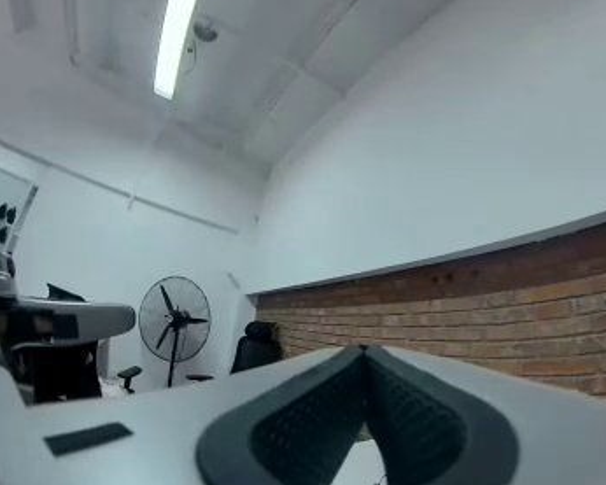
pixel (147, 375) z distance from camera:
242.0cm
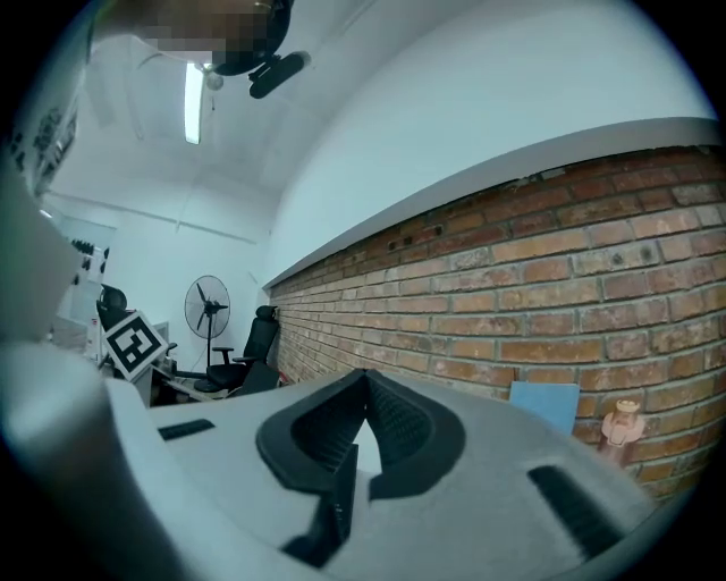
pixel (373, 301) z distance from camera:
67.7cm
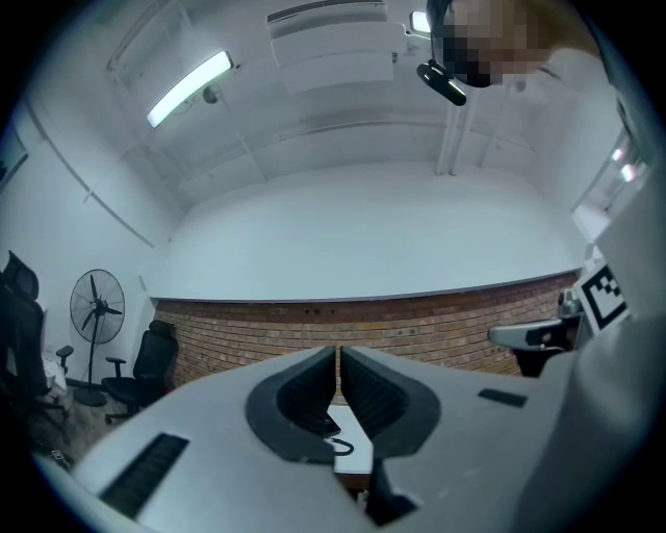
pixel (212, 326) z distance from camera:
116.0cm
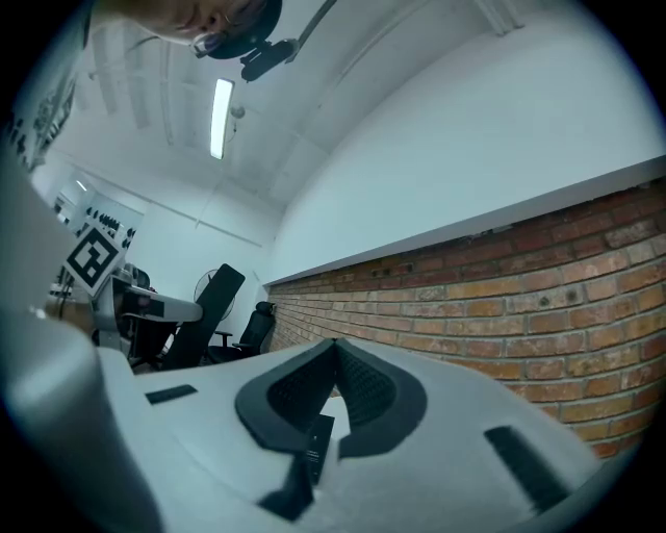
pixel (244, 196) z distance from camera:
275.6cm
